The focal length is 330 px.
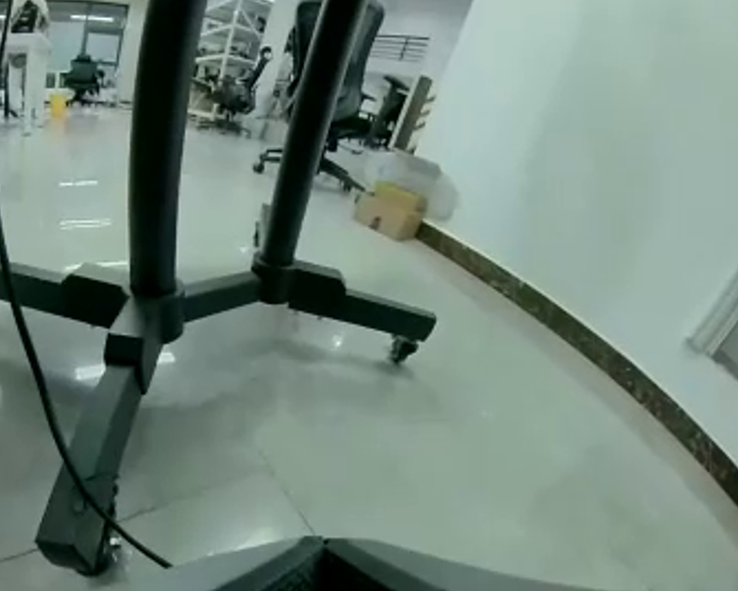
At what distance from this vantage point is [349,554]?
0.080 meters

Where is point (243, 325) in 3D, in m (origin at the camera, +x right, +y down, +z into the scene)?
(-0.215, 0.046, 0.548)

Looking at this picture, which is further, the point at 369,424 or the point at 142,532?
the point at 369,424

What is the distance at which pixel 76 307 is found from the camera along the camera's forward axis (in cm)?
29.9

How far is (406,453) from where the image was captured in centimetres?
42.1

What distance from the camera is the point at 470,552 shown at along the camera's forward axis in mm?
312

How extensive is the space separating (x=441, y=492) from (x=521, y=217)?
3.968 feet

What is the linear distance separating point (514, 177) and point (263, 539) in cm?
145.8

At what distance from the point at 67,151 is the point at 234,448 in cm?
208.7

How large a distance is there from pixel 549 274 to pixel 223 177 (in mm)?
1520

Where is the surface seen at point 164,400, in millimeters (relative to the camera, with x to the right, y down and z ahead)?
(-253, 121, 348)

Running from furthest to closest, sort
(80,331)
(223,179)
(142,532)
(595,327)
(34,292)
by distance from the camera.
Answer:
(223,179) > (595,327) > (80,331) > (34,292) > (142,532)

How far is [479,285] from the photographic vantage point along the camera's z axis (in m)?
1.348

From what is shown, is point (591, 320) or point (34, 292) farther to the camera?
point (591, 320)

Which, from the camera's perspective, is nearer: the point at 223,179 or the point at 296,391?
the point at 296,391

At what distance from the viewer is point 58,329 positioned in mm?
369

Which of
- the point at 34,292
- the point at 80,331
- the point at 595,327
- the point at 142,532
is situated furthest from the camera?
the point at 595,327

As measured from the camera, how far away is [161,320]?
30.8 centimetres

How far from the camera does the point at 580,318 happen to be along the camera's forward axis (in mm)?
1184

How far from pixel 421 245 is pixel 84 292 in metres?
1.401

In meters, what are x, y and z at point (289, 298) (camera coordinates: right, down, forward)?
(-0.118, 0.003, 0.493)

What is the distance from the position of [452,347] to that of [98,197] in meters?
1.178

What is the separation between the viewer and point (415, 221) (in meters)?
1.548
